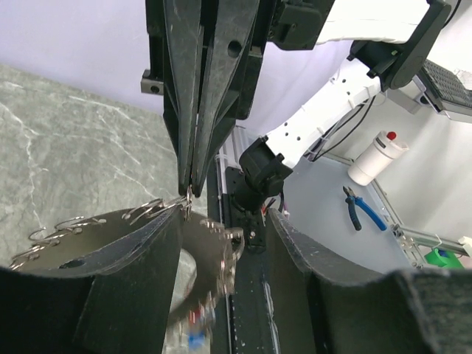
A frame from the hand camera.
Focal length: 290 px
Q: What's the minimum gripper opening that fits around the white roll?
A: 3.0 inches
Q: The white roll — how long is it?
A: 6.4 inches
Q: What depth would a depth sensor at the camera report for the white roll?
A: 31.6 inches
